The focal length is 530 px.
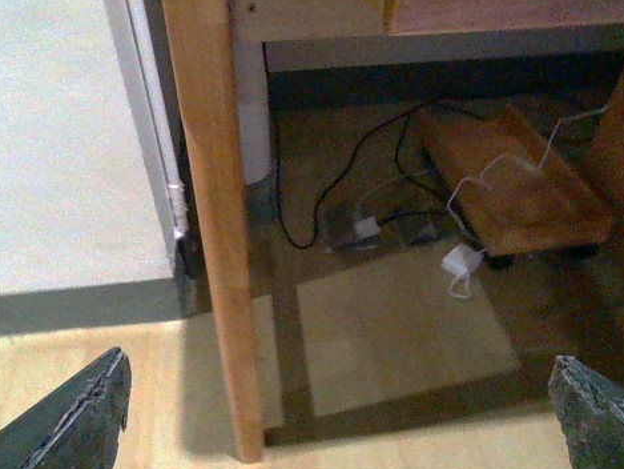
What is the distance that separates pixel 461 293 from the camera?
3.413 feet

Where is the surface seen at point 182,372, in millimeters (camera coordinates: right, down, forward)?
(-220, 235, 886)

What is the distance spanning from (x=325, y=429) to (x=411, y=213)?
0.574 metres

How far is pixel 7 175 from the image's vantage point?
27.62 inches

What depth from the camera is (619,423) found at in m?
0.083

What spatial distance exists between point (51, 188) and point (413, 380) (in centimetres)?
63.8

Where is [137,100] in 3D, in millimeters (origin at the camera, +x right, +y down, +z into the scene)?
(-230, -176, 699)

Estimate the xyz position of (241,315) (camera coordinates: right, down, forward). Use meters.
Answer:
(-0.072, 0.082, 0.536)

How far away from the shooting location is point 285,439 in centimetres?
80.0

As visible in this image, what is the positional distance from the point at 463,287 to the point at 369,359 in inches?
10.38

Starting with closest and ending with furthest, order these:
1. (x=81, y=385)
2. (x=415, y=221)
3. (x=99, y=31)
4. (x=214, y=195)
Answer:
(x=81, y=385) < (x=214, y=195) < (x=99, y=31) < (x=415, y=221)

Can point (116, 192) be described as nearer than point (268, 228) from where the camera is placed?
Yes

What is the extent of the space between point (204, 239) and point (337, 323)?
56.0 cm

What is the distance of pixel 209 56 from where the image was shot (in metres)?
0.349

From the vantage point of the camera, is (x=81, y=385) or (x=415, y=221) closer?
(x=81, y=385)

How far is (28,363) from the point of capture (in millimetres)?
881

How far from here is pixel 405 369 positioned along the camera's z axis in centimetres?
90.6

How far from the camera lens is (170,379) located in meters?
0.876

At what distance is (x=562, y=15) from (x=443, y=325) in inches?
28.45

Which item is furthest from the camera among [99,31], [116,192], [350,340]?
[350,340]

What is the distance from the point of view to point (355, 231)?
1.129m

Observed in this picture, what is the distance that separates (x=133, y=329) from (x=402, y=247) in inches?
22.40

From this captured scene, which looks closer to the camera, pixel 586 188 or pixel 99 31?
pixel 99 31
